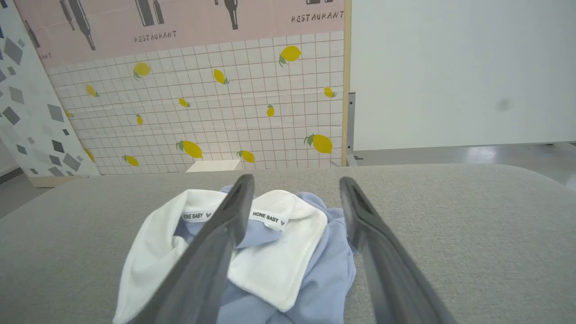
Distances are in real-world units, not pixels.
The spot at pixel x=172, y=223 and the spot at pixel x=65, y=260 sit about 21 cm from each other.
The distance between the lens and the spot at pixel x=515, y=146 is 104 cm.
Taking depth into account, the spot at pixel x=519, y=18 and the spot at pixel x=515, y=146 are 58 cm apart.
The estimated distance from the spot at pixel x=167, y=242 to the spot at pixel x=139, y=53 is 94 cm.
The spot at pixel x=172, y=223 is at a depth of 21 cm.
